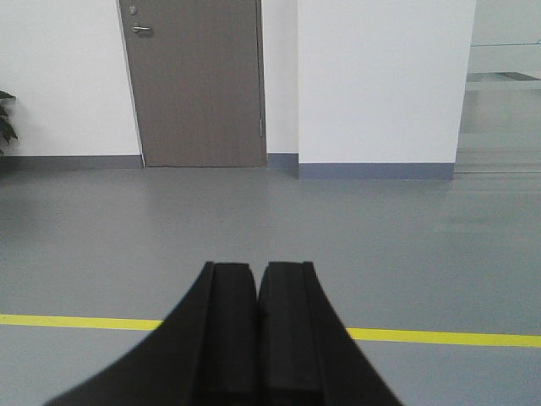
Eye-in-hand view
Of pixel column 92, row 352 and pixel column 344, row 103, the one farther from the camera is pixel column 344, row 103.
Of pixel column 461, row 389 and pixel column 79, row 350, the more distant from the viewpoint is pixel column 79, row 350.
Comparing how far pixel column 88, row 251 and pixel column 320, row 196 are from the camera, the nearer is pixel column 88, row 251.
In this image, the depth of pixel column 527, row 161 is roughly 2.64 m.
